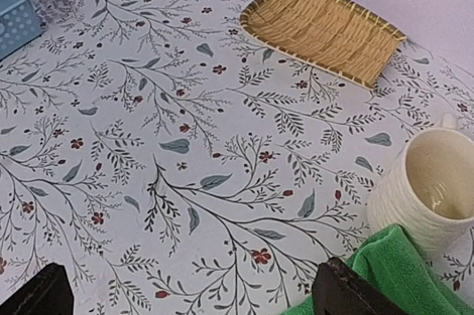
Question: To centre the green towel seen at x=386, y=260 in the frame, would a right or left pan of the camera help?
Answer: Right

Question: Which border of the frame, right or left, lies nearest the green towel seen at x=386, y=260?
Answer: Right

